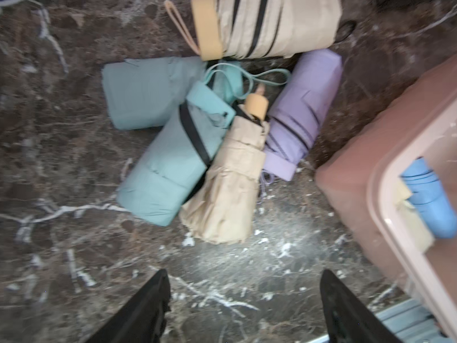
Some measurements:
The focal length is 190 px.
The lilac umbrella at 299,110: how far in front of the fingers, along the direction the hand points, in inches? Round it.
7 in

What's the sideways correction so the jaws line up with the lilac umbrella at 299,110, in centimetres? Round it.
right by 7 cm

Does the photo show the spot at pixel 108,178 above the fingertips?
yes

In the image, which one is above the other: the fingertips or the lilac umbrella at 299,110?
the lilac umbrella at 299,110

